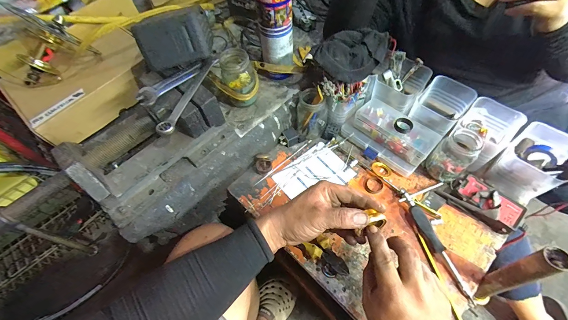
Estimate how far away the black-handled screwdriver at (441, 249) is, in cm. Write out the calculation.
Edges: (414, 203), (473, 304)
Real size across the line of sight: about 19.8 cm
Size in the image = sqrt((473 - 414)^2 + (304 - 203)^2) = 117 px
Focal length: about 260 px
Distance = focal length * real size / size in the image = 260 * 19.8 / 117 = 44.0 cm
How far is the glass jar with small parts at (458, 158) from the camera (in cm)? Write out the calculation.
Edges: (476, 132), (432, 177)
Real size across the line of sight: about 11.8 cm
Size in the image = sqrt((476 - 432)^2 + (177 - 132)^2) = 63 px
Distance = focal length * real size / size in the image = 260 * 11.8 / 63 = 48.7 cm
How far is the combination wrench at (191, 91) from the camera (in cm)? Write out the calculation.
Edges: (218, 56), (159, 134)
Real size across the line of sight: about 16.9 cm
Size in the image = sqrt((218 - 159)^2 + (134 - 56)^2) = 98 px
Distance = focal length * real size / size in the image = 260 * 16.9 / 98 = 44.8 cm
